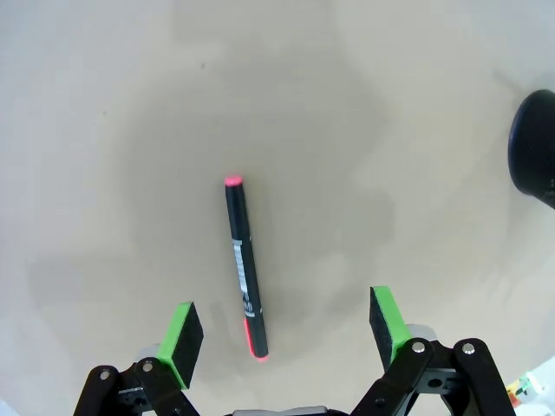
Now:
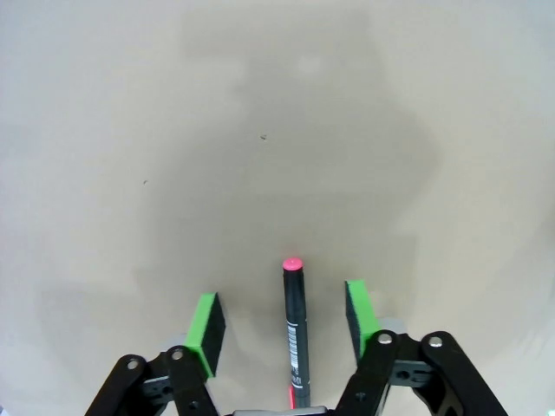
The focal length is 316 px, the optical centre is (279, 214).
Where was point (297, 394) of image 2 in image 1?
[251, 324]
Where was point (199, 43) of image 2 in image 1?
out of view
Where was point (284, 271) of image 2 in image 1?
[226, 188]
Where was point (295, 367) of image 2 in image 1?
[244, 292]
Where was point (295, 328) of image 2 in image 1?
[240, 246]
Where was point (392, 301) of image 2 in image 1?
[334, 221]
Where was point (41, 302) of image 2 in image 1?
[13, 245]
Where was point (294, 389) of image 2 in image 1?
[247, 319]
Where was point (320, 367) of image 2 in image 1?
[272, 295]
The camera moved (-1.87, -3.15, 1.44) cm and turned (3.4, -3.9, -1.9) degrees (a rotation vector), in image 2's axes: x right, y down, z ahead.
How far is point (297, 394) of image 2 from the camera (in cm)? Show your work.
In image 1: (251, 324)
Lens distortion: too large to triangulate
Estimated depth ≈ 17.6 cm
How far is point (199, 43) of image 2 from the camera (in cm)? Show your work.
In image 1: out of view, so can't triangulate
Estimated depth ≈ 11.2 cm
